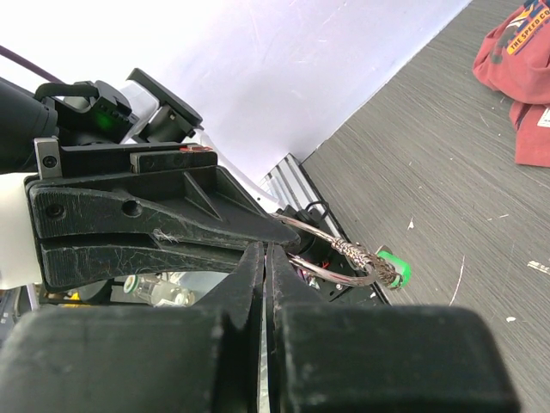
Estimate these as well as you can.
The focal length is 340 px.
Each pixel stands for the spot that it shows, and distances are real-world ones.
- pixel (202, 160) ↔ pixel (406, 71) distance: 66.0cm
- closer to camera (pixel (276, 295) vs pixel (202, 160)): pixel (276, 295)
- closer: pixel (116, 330) or pixel (528, 326): pixel (116, 330)
- closer to viewer pixel (534, 231) vs pixel (239, 271): pixel (239, 271)
- Euclidean distance pixel (239, 271) to pixel (534, 231): 46.9cm
- viewer distance to pixel (406, 71): 70.8cm
